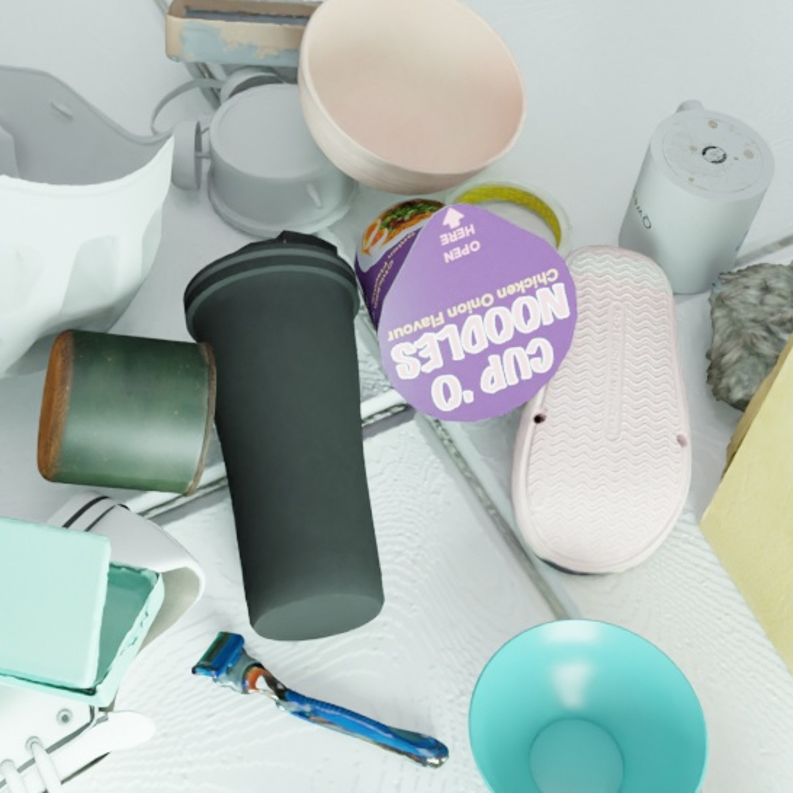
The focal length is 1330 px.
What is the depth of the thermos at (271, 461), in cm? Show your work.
Edge pixels: (255, 241), (340, 634)
Actual span across the line of sight ≈ 23.0 cm
Span in pixels = sqrt((340 - 255)^2 + (634 - 241)^2) = 402 px
Depth = focal length * actual span / span in pixels = 1330 * 23.0 / 402 = 76.1 cm
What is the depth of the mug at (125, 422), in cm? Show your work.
Edge pixels: (40, 410), (214, 410)
Actual span across the line of sight ≈ 9.6 cm
Span in pixels = 214 - 40 = 174 px
Depth = focal length * actual span / span in pixels = 1330 * 9.6 / 174 = 73.4 cm
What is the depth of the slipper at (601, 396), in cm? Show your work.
Edge pixels: (626, 249), (589, 574)
Actual span across the line of sight ≈ 20.1 cm
Span in pixels = sqrt((626 - 589)^2 + (574 - 249)^2) = 327 px
Depth = focal length * actual span / span in pixels = 1330 * 20.1 / 327 = 81.8 cm
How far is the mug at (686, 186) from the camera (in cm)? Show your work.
Edge pixels: (751, 127), (674, 294)
Actual span across the line of sight ≈ 12.7 cm
Span in pixels = sqrt((751 - 674)^2 + (294 - 127)^2) = 184 px
Depth = focal length * actual span / span in pixels = 1330 * 12.7 / 184 = 91.8 cm
